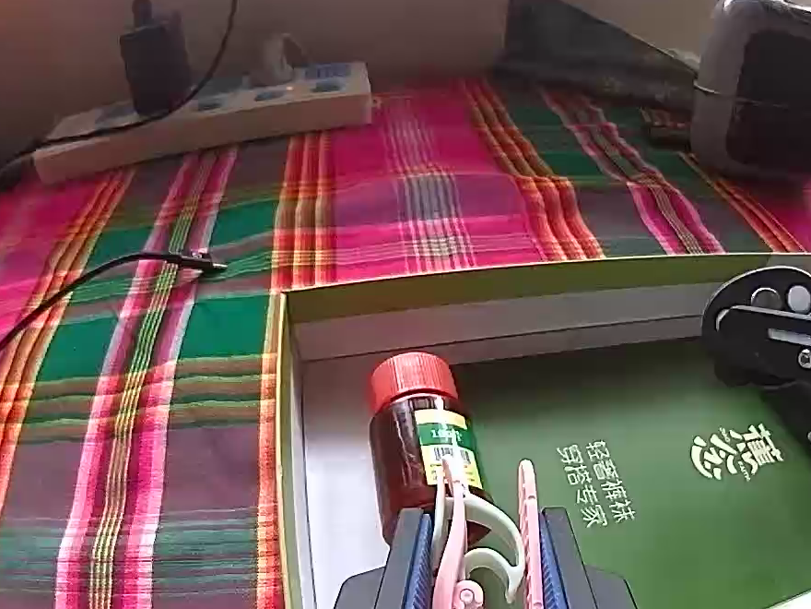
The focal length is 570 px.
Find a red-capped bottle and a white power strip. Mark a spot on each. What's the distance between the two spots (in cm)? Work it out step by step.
Red-capped bottle: at (419, 424), depth ~ 15.8 cm
White power strip: at (327, 96), depth ~ 33.7 cm
Gap across the image ~ 21.9 cm
Depth gap = 33.7 - 15.8 = 17.9 cm
Total distance = sqrt(gap across the image**2 + depth gap**2) = sqrt(21.9**2 + 17.9**2) = 28.3 cm
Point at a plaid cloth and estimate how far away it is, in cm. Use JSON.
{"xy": [87, 525], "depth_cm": 15.9}
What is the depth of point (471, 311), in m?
0.209
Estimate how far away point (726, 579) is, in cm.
16.2
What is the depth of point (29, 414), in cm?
18.5
